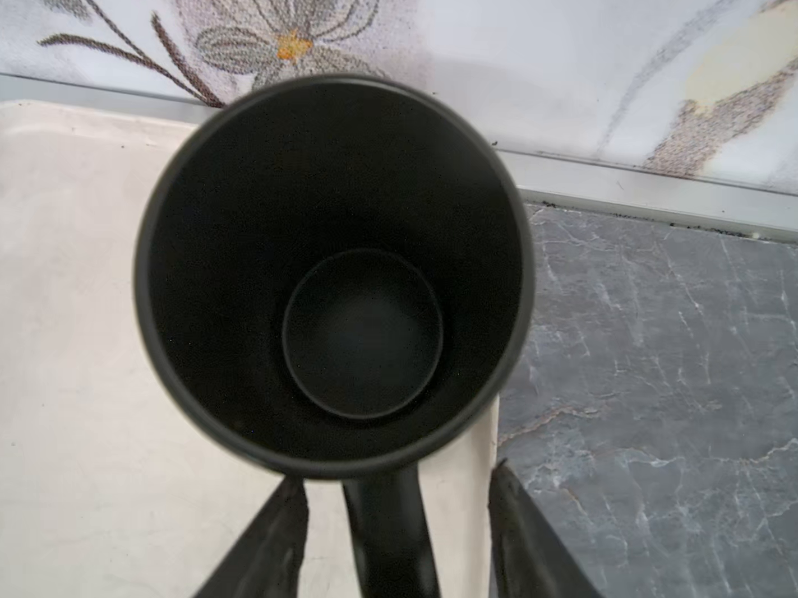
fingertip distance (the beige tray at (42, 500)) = 14.7 centimetres
